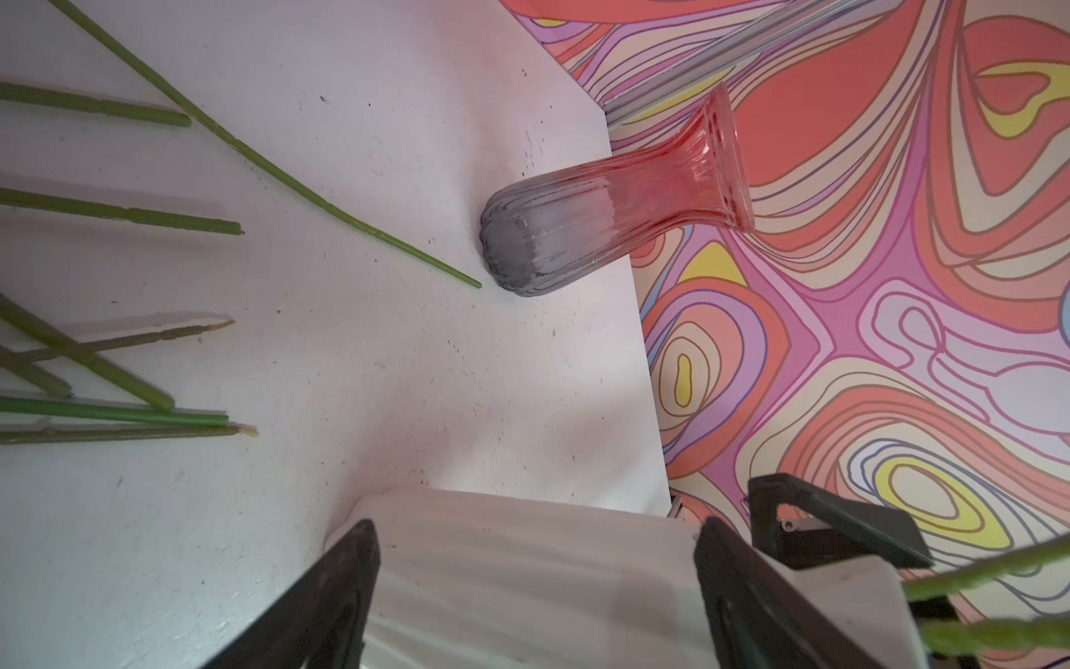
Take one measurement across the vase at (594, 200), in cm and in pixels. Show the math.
Real size: about 20.8 cm
Opposite edges: (480, 235), (740, 156)
Size in the image = sqrt((740 - 480)^2 + (235 - 156)^2) = 272 px
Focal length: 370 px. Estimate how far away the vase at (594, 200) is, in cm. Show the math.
Depth = focal length * real size / size in the image = 370 * 20.8 / 272 = 28.3 cm
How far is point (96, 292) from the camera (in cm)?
14.9
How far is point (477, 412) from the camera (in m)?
0.314
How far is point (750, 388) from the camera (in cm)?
65.6
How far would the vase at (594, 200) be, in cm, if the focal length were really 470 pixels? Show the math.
Depth = focal length * real size / size in the image = 470 * 20.8 / 272 = 35.9 cm
